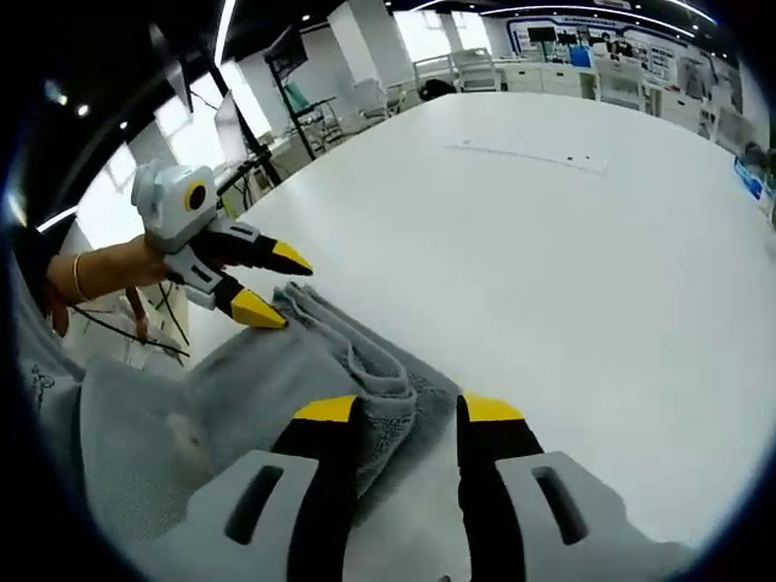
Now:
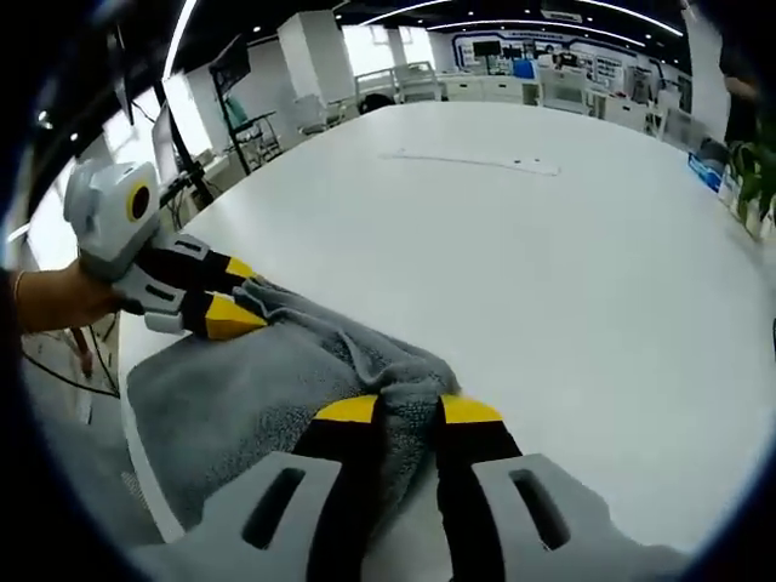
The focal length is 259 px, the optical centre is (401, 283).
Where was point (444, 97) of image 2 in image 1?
[503, 84]
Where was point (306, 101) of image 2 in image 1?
[365, 85]
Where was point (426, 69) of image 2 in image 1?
[483, 54]
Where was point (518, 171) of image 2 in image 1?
[569, 169]
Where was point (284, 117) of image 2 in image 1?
[345, 101]
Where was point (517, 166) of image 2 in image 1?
[569, 163]
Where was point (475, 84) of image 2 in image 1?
[533, 71]
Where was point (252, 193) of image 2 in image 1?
[316, 180]
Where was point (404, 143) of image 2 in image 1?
[466, 135]
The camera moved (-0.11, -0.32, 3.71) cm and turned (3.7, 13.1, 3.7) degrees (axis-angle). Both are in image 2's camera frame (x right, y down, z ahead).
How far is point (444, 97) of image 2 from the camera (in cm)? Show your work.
Match in image 1: (503, 84)
Lens distortion: too large to triangulate
Depth ≈ 224.6 cm
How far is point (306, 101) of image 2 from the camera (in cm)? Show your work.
Match in image 1: (365, 85)
Lens distortion: too large to triangulate
Depth ≈ 259.6 cm
